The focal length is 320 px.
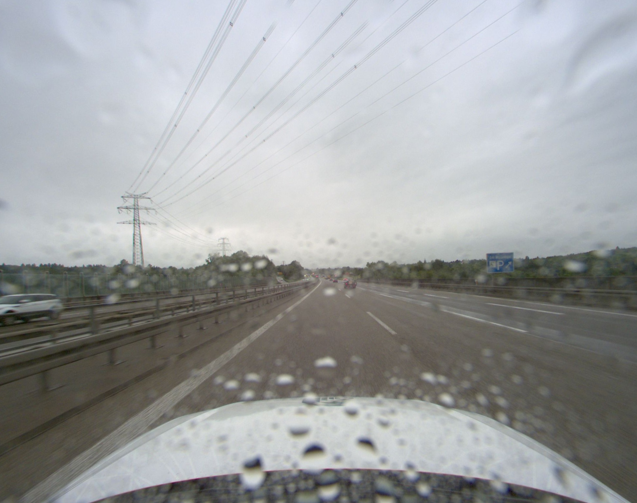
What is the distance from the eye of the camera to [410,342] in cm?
739

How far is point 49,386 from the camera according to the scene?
4.31 metres

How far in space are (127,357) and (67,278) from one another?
32170 mm

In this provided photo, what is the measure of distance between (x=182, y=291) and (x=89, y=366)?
53.4m

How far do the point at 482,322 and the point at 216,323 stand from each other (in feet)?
30.3

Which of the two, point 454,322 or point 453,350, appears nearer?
point 453,350

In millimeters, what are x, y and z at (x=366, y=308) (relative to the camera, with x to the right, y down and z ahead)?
(2577, 3018, 16538)

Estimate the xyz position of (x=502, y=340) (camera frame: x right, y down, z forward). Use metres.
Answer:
(4.48, 2.15, 7.43)

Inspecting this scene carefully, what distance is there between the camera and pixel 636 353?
19.5 feet

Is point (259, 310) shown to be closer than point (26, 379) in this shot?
No

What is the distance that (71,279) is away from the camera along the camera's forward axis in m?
31.5

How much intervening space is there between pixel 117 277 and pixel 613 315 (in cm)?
4488

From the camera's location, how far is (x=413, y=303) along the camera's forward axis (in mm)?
19302

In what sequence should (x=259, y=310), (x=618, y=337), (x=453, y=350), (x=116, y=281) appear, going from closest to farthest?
(x=453, y=350)
(x=618, y=337)
(x=259, y=310)
(x=116, y=281)

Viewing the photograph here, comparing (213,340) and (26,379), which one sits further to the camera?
(213,340)

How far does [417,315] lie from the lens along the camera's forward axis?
13.1 m

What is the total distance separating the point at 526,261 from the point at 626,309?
47.4 feet

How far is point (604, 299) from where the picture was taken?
670 inches

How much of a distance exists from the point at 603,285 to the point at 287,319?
57.9 feet

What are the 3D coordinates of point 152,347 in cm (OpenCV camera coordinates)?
(-367, 211, 687)

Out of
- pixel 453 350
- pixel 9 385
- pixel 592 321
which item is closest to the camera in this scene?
pixel 9 385

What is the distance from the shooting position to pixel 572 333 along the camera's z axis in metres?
8.10

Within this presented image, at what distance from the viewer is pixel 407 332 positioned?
9016 mm
